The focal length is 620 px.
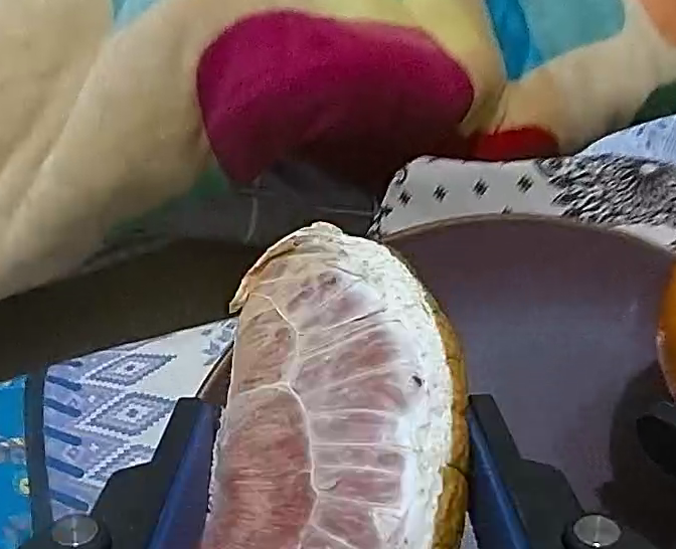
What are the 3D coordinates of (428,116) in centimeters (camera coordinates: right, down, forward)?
(4.9, -8.5, 32.3)

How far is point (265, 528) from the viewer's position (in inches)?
3.74

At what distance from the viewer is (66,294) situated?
35.5cm

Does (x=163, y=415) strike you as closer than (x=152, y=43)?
Yes

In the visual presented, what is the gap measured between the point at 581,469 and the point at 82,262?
10.51 inches

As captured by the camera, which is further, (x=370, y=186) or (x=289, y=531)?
(x=370, y=186)

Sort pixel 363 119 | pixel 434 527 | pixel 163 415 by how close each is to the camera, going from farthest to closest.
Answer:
pixel 363 119 > pixel 163 415 > pixel 434 527

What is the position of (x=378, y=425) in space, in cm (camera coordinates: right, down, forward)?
(0.7, 2.5, 10.1)

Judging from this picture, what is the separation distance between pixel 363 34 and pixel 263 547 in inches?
10.56

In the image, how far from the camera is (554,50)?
378 mm

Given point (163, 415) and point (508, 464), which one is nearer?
point (508, 464)

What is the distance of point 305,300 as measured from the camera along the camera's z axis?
126 millimetres

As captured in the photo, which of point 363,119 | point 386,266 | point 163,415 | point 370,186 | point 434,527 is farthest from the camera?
point 370,186

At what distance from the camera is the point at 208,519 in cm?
10.2

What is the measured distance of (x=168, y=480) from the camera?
0.088 metres

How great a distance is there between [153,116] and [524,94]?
0.236 metres

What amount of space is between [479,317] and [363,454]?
9.0cm

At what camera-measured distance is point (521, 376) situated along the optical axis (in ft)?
0.561

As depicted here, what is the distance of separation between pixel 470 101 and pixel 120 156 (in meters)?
0.194

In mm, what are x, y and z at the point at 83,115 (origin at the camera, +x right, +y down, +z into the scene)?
(-131, -81, 292)

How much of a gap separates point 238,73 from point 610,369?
8.40 inches

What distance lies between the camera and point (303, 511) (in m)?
0.094

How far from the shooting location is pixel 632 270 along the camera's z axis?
0.179m
